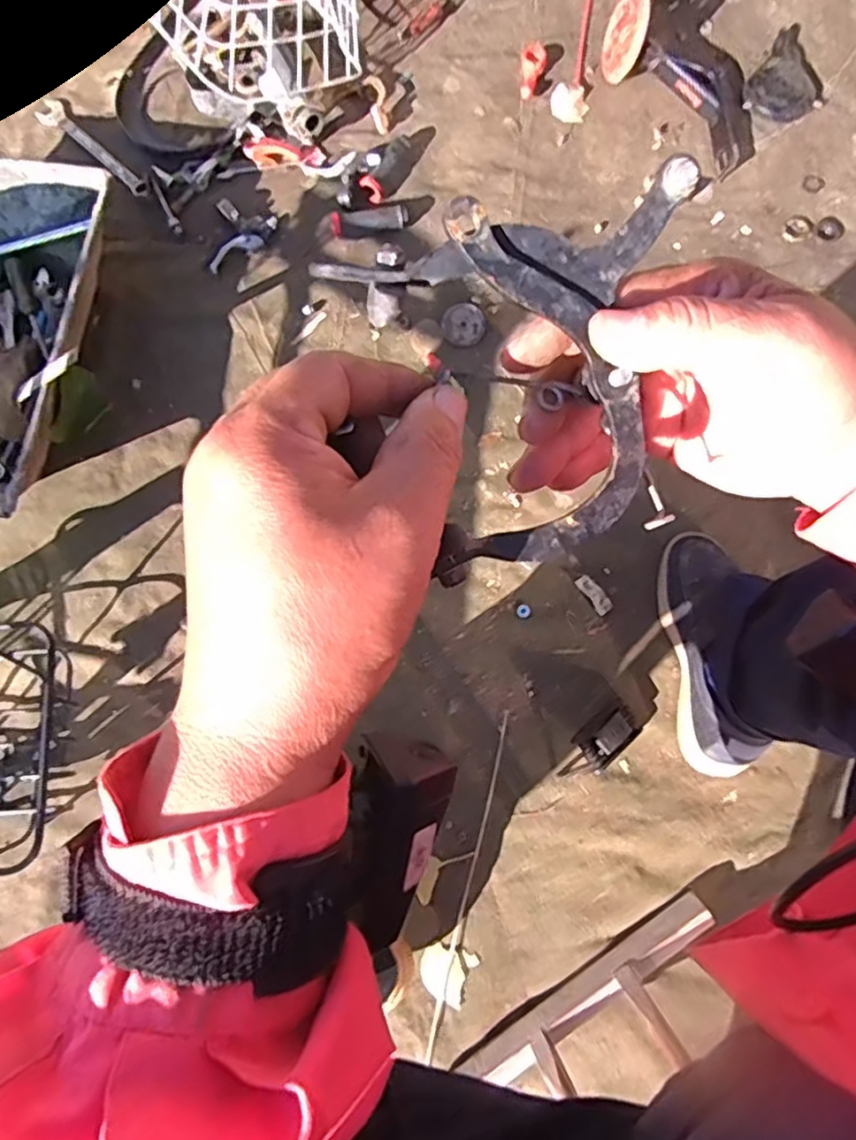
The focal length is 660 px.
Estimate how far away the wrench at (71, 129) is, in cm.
95.0
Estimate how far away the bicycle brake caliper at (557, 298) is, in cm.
22.5
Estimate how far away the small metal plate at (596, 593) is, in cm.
80.0
